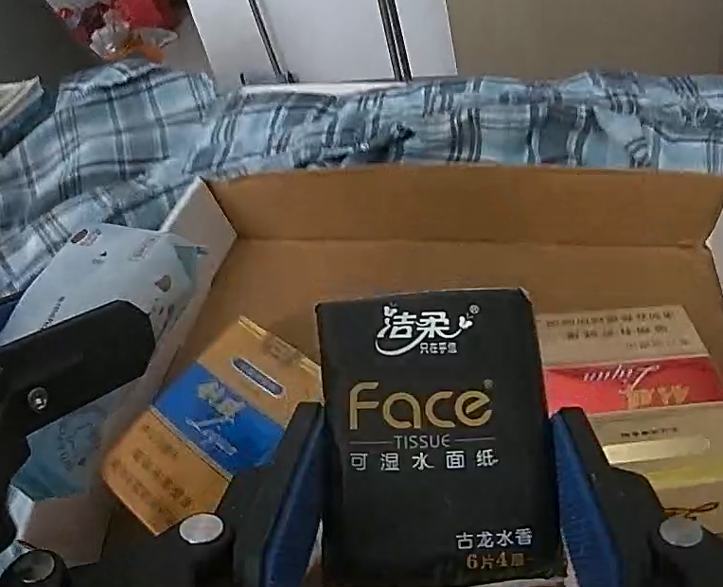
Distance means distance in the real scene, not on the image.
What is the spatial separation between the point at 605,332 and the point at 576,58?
38.27 inches

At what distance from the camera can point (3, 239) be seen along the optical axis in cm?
32.0

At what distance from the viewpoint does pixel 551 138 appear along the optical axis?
0.910 feet

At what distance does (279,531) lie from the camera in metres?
0.08

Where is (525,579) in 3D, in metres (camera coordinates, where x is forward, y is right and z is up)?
(0.100, 0.030, -0.056)

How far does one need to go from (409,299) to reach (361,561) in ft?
0.18

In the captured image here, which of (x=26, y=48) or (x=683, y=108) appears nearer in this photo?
(x=683, y=108)

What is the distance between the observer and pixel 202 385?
0.21 meters

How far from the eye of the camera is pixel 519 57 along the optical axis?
1.01 meters

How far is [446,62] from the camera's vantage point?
1587mm

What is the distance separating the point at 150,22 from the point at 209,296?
283.4 cm

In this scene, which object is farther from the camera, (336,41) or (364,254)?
(336,41)

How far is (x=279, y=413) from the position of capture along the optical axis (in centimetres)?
20.1

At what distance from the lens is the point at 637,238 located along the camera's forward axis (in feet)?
0.75

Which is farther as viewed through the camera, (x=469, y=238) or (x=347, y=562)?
(x=469, y=238)

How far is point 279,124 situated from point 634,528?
32.5cm

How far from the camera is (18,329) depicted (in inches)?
5.54

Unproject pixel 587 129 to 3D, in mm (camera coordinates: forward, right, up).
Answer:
(272, 114, 84)

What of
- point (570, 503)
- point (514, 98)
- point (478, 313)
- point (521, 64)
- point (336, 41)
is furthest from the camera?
point (336, 41)

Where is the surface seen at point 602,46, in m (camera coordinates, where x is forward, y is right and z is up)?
(0.937, 0.435, 0.456)

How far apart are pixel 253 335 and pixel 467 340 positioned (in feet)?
0.40

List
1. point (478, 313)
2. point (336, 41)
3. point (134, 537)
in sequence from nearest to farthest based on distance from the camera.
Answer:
1. point (478, 313)
2. point (134, 537)
3. point (336, 41)

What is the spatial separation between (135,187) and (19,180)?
0.10 meters
